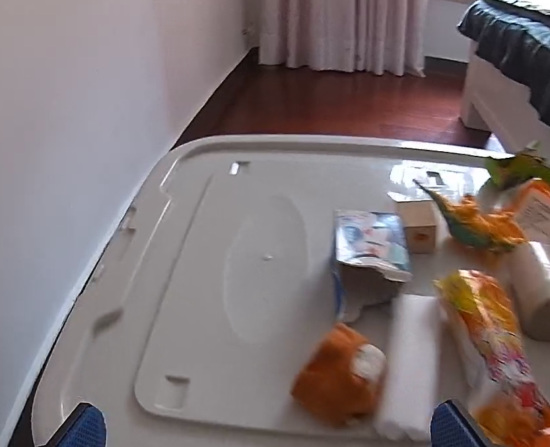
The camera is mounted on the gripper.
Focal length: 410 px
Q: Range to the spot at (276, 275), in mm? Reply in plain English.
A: From the lens, the spot at (276, 275) is about 331 millimeters away.
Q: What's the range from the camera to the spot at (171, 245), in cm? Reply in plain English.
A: The spot at (171, 245) is at a depth of 36.3 centimeters.
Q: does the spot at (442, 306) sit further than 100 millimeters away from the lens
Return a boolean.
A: True
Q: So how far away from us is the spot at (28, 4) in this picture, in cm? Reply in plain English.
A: From where the picture was taken, the spot at (28, 4) is about 48.4 centimeters away.
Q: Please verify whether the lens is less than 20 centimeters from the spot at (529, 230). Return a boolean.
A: False
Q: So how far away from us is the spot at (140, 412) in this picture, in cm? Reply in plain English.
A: In camera coordinates, the spot at (140, 412) has a depth of 23.2 centimeters.
